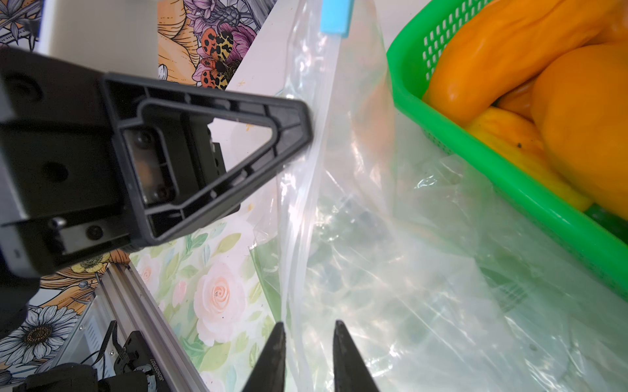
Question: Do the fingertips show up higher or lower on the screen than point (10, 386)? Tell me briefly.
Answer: The fingertips are higher in the image.

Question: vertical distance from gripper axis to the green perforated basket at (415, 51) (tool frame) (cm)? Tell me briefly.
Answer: Looks like 11.9 centimetres up.

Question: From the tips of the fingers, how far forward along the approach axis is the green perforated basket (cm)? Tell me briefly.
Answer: 20.7 centimetres ahead.

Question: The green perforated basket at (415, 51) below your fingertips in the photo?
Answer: No.

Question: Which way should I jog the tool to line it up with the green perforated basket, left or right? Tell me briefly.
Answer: Hmm, right.

